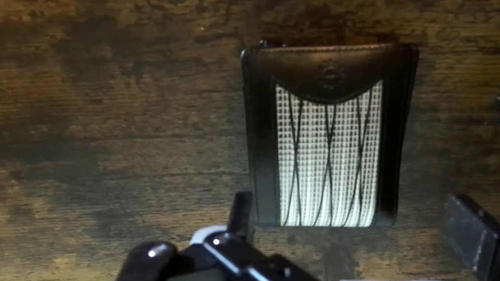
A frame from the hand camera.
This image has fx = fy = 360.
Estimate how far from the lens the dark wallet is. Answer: Approximately 191 millimeters.
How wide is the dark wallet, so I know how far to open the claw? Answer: Approximately 89 millimeters.
